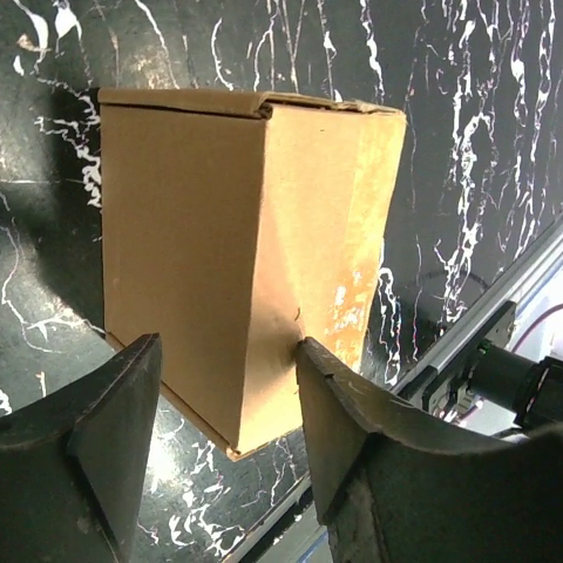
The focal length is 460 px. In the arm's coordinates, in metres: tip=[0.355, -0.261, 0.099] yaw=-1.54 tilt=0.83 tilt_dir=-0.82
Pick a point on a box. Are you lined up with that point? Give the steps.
Box: pixel (248, 198)
Spot straight below the gripper: (226, 345)
Offset right in the image ≈ -0.003 m
Offset up in the image ≈ 0.049 m
Image right, in the arm's axes = (cos(yaw), sin(yaw)) = (cos(-1.54), sin(-1.54)) = (0.031, -1.000)
Image up, in the arm's axes = (-sin(yaw), cos(yaw)) = (1.000, 0.031)
Move = offset right · image right + offset up · image up = -0.003 · (0.031, -1.000) + 0.049 · (1.000, 0.031) = (0.049, 0.005) m
Goal = tip + move = (0.355, -0.261) + (0.049, 0.005) = (0.404, -0.256) m
Length of the move = √(0.049² + 0.005²) = 0.049 m
Lined up (within 0.02 m)? 0.049 ≥ 0.02, so no
